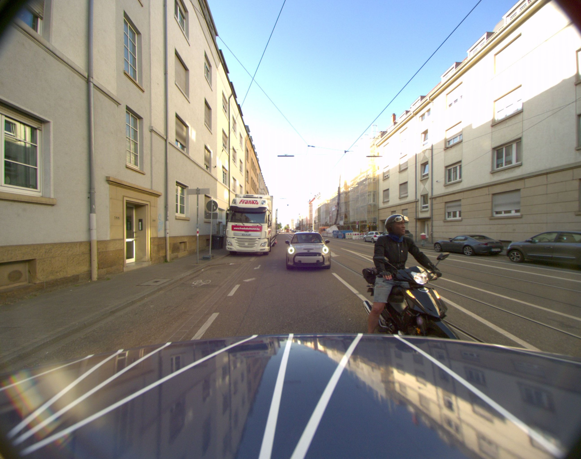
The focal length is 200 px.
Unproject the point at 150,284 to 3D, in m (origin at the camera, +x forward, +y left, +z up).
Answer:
(6.01, 4.15, -1.54)

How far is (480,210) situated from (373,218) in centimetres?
1582

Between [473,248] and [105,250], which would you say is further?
[473,248]

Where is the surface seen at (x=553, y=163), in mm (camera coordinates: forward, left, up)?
(11127, -14266, 3724)

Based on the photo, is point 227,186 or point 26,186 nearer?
point 26,186

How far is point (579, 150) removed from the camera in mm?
10084

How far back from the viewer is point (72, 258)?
16.6 feet

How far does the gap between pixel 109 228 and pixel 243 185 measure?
72.6 feet

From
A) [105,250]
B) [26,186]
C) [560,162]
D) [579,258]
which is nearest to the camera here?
[26,186]

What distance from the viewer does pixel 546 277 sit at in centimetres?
702

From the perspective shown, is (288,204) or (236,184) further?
(288,204)

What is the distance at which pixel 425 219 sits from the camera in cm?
2101

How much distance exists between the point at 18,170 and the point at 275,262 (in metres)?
8.36

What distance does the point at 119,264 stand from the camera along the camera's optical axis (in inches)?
257

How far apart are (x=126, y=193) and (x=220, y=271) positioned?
4.15m

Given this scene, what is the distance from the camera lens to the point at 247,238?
11425mm

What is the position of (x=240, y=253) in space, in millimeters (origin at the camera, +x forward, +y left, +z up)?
(11486, 2871, -1196)

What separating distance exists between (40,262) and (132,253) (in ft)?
11.3

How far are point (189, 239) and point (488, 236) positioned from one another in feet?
65.9

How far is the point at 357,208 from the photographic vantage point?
35003 millimetres

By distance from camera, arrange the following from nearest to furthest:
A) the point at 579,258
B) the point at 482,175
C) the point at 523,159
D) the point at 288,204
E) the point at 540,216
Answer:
the point at 579,258, the point at 540,216, the point at 523,159, the point at 482,175, the point at 288,204

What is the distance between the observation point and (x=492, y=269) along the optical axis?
329 inches

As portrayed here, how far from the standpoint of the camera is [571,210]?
1039 cm
